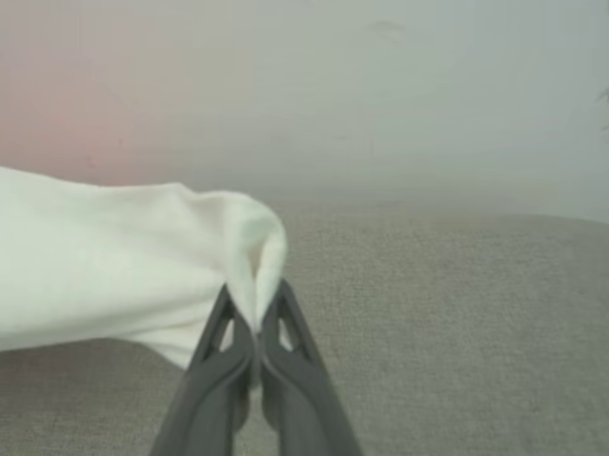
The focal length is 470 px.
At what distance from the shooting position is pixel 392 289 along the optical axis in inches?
10.52

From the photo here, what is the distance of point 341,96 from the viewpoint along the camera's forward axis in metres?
0.404

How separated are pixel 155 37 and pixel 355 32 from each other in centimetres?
15.3

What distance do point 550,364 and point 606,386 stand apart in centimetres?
2.7

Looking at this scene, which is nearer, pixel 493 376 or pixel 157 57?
pixel 493 376

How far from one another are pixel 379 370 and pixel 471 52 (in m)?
0.275

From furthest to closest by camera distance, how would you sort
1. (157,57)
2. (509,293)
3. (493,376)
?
(157,57) > (509,293) > (493,376)

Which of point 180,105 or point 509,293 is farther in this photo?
point 180,105

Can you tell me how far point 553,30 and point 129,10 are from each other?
0.319m

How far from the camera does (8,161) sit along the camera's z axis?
16.56 inches

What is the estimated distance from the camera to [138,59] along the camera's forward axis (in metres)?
0.368

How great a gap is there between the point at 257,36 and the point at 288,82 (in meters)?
0.044

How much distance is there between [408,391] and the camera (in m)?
0.219

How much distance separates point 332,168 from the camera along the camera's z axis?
45.1 cm

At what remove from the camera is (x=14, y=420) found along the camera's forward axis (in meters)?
0.189

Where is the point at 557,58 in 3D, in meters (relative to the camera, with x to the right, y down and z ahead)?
(0.196, -0.132, 0.392)

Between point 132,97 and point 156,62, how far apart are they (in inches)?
1.54

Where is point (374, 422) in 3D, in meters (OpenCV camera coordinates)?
(0.031, 0.087, 0.206)

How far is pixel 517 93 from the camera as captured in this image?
0.411 meters

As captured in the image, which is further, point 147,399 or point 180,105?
point 180,105

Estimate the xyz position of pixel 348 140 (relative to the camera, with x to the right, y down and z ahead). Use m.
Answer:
(0.038, -0.078, 0.432)

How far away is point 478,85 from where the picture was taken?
0.404m

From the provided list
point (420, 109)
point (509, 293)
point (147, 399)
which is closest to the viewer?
point (147, 399)
